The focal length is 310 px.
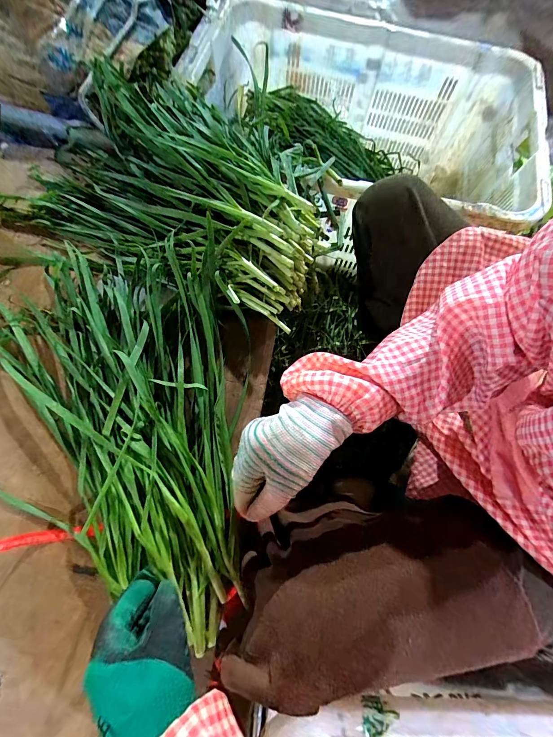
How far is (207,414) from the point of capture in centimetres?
36.4

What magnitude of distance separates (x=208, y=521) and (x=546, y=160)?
832mm

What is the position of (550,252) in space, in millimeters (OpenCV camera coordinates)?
(176, -75, 203)

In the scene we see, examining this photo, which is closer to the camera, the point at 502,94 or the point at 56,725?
the point at 56,725

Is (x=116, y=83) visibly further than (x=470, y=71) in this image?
No

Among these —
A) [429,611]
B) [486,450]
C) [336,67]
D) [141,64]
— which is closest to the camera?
[429,611]

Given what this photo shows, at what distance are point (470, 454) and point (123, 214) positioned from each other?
22.57 inches

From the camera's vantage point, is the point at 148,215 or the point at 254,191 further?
the point at 148,215

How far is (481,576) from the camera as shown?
0.30 metres

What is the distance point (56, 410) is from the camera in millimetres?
353

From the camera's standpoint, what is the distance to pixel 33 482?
35.3 cm

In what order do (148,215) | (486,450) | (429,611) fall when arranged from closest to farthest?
(429,611) → (486,450) → (148,215)

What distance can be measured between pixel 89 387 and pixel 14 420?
0.11 metres

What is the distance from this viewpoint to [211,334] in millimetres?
392

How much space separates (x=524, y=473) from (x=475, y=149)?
2.879 feet

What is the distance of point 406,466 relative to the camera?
50.0 cm

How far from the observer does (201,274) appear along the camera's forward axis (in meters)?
0.40

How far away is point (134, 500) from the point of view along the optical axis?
1.053ft

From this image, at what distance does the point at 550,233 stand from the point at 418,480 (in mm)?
351

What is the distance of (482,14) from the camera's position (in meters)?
1.62

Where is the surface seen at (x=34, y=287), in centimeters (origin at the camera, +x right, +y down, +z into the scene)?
(-33.2, -11.1, 43.3)

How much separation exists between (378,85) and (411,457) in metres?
0.88

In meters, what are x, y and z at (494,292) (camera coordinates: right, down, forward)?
(0.195, -0.068, 0.281)
